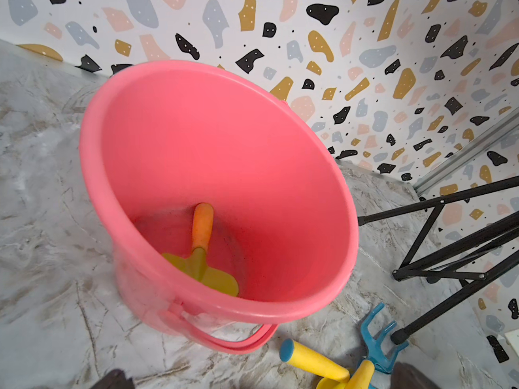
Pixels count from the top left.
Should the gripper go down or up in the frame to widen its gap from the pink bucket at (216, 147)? down
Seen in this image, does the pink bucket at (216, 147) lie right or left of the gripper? left
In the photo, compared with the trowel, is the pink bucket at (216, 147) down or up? up
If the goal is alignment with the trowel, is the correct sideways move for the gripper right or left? left
